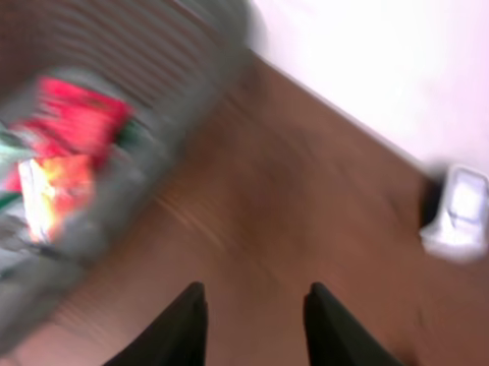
How wide does the boxy orange packet measure? Give it in centimeters.
=> 8.2cm.
